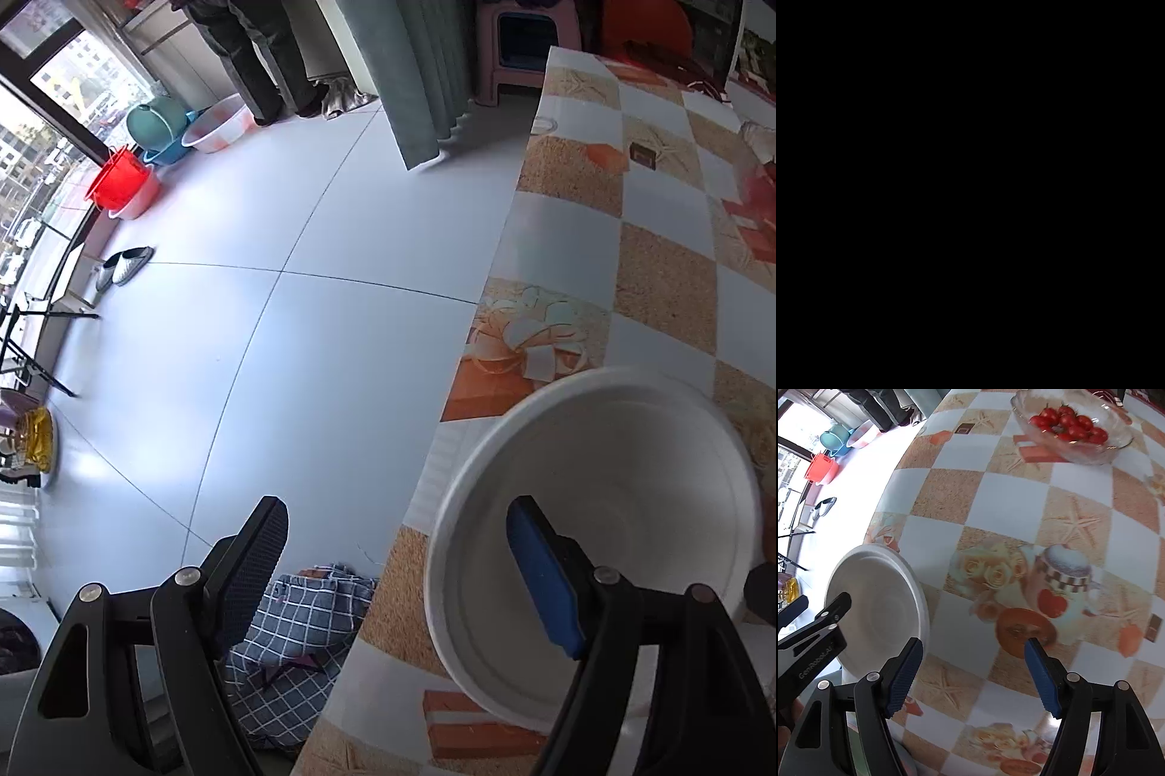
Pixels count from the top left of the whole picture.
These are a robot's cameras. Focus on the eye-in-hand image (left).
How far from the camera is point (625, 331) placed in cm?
14.5

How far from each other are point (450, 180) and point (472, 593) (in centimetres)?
104.3

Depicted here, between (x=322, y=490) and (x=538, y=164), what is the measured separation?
73.9cm

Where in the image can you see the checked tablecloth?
(663, 280)

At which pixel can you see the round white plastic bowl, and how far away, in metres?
(614, 478), 0.123 metres

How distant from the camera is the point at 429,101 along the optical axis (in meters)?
0.761

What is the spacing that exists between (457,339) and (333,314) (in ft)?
1.011

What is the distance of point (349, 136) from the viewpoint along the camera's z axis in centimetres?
107.0

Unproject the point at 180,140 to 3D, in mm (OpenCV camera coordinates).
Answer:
(-1044, -1254, 1315)

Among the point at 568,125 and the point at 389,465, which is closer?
the point at 568,125

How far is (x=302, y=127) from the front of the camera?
3.841ft

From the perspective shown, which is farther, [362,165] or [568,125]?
[362,165]

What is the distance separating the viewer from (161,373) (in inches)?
39.99

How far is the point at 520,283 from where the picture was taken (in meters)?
0.164

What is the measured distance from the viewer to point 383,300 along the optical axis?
2.814ft

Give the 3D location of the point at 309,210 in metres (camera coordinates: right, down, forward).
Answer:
(-0.237, -0.542, 1.009)

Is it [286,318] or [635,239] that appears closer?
[635,239]

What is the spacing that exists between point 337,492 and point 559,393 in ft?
2.362

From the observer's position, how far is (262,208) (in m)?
1.075
